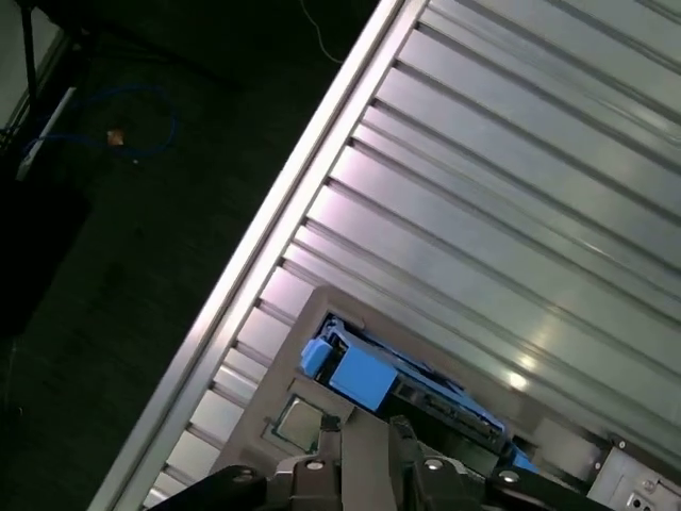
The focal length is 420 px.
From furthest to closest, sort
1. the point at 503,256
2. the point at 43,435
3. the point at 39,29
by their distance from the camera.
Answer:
the point at 43,435 → the point at 39,29 → the point at 503,256

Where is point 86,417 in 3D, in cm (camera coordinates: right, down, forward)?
(-70.1, 43.5, 114.9)

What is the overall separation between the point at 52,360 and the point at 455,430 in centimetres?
129.0

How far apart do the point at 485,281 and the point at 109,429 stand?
118.6 cm

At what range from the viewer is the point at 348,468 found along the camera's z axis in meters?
0.344

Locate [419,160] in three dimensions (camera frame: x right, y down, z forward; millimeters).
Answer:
(68, -86, 362)

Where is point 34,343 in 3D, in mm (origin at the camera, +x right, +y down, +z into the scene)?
(-846, 230, 1150)

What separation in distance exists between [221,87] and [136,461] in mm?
1071

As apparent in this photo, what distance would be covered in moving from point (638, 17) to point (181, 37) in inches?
46.42

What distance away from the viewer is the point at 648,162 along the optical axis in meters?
0.360

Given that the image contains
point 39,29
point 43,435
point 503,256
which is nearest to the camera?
point 503,256

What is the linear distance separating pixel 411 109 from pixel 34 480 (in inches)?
55.30

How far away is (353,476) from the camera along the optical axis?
0.344 meters

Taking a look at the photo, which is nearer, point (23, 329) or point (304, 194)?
point (304, 194)

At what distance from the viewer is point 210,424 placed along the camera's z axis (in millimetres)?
351

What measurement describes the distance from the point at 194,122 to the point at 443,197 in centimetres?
101.2

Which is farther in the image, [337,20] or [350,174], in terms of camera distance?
[337,20]

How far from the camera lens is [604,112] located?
362 mm

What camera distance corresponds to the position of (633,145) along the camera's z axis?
0.361 meters

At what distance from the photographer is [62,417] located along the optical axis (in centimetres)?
114.8

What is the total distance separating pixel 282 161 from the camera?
1170 millimetres

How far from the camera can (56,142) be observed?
1.171 meters
